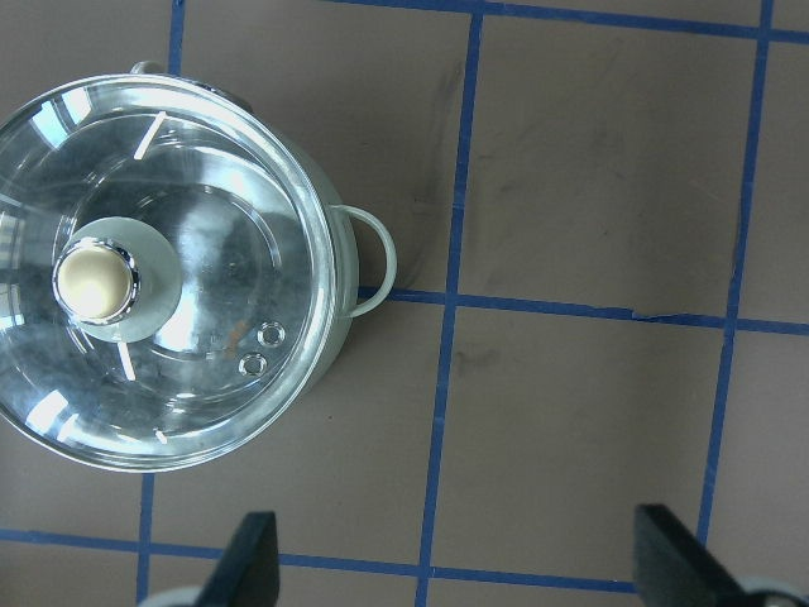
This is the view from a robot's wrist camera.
the lid left/right of gripper: left
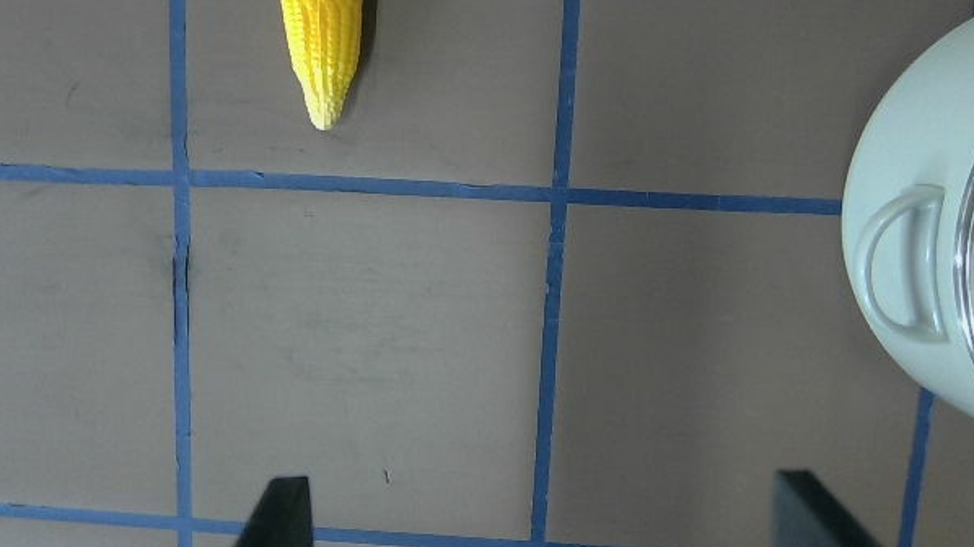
the lid left/right of gripper: right
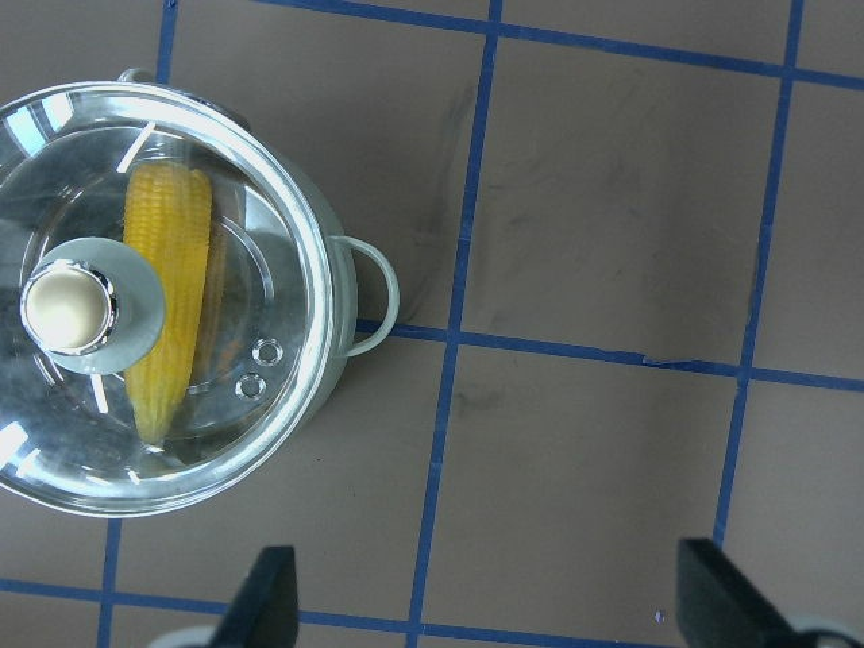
the lid left/right of gripper: left
